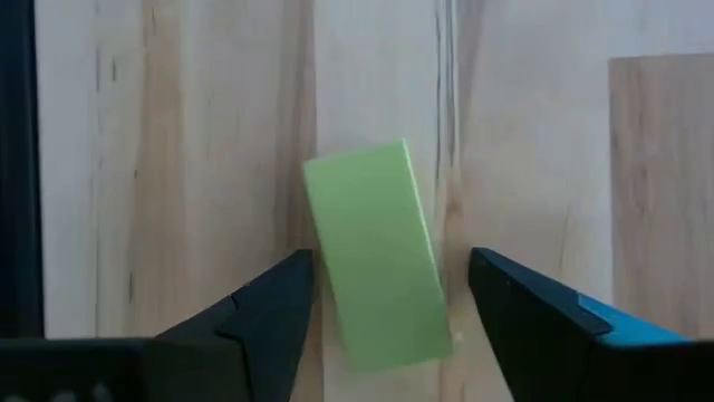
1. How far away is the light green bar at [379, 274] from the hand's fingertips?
Distance from the claw tips to the light green bar at [379, 274] is estimated at 18 millimetres.
